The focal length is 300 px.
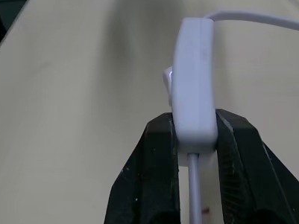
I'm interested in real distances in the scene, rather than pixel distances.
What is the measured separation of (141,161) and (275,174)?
0.101 ft

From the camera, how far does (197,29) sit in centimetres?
10.7

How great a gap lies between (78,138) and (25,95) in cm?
5.5

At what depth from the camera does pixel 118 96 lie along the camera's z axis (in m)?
0.207

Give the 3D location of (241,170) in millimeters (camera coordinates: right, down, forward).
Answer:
(21, 13, 66)

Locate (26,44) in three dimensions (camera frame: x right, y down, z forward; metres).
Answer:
(-0.099, -0.055, 0.237)

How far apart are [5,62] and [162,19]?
131mm

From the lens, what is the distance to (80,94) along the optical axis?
0.209 meters

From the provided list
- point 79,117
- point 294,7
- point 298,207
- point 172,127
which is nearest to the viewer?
point 298,207

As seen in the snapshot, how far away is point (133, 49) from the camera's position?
0.764ft

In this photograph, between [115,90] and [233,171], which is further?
[115,90]

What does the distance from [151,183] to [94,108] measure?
14.3 centimetres

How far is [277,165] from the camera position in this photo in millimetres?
67

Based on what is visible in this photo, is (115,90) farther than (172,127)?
Yes

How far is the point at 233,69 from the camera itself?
0.218 metres

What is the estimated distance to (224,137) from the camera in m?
0.078

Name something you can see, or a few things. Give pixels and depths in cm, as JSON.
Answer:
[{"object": "switch", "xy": [194, 76], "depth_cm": 9.5}]

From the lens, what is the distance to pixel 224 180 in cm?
7.7
